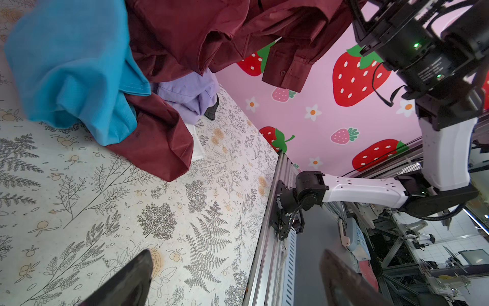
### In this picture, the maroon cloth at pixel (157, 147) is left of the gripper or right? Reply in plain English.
With the gripper as reference, the maroon cloth at pixel (157, 147) sits to the left.

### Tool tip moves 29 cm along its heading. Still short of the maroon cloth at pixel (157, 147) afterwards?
No.

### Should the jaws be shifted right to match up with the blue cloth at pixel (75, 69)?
No.

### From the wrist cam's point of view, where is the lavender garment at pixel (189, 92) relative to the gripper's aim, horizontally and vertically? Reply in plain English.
Lining the jaws up with the lavender garment requires a translation of 9.8 cm to the left and 4.3 cm up.

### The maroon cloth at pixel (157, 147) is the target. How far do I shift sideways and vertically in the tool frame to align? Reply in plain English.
The sideways and vertical offset from the gripper's axis to the maroon cloth at pixel (157, 147) is 14.1 cm to the left and 3.1 cm down.

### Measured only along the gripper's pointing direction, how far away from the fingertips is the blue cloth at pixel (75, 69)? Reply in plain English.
The axial distance from the jaws to the blue cloth at pixel (75, 69) is 11.0 cm.

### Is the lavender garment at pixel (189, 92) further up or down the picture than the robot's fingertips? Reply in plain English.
In the picture, the lavender garment at pixel (189, 92) appears further up.

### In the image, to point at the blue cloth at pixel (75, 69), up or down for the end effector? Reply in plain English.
For the jaws to point directly at the blue cloth at pixel (75, 69), the camera frame direction is up.

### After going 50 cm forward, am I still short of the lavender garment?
No.

